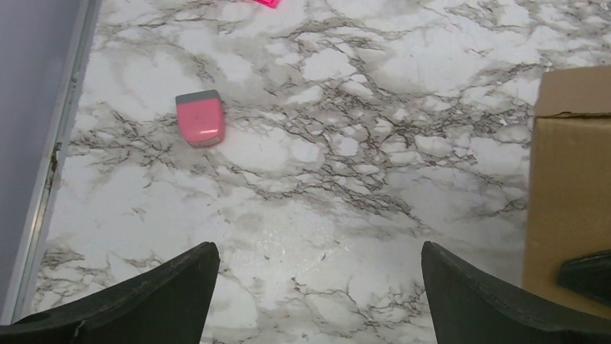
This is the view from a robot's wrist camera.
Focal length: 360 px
Operator: If the photo were rotated a quarter turn clockwise, would the box located at (x=606, y=107) end up nearer the bottom or top?
Robot: bottom
Operator: Hit the pink eraser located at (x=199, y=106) sideways toward the nearest side edge of the frame. Which way is that, left or right?
Robot: left
Operator: If the robot was trying to centre the box located at (x=606, y=107), did its aim overshoot to the right?
Robot: no
